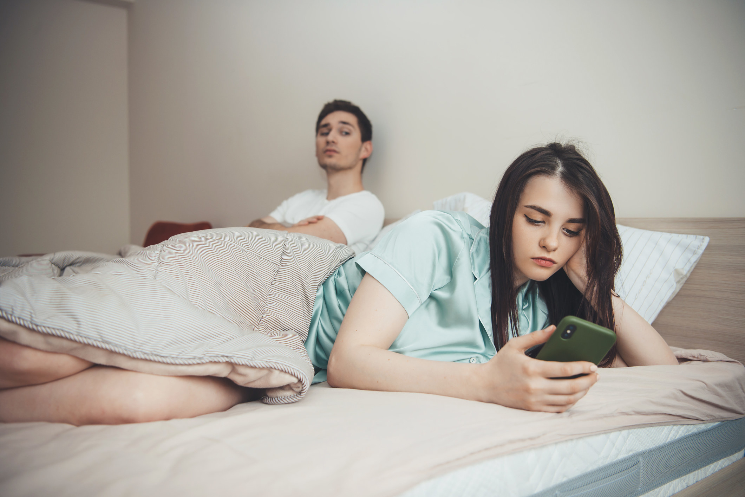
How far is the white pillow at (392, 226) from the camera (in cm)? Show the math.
Edge pixels: (366, 250), (418, 209)
True size ~ 26.6 cm
Apparent size = sqrt((418 - 366)**2 + (250 - 209)**2) = 66 px
Focal length ~ 430 px
Distance from the camera = focal length * true size / apparent size = 430 * 26.6 / 66 = 173.3 cm
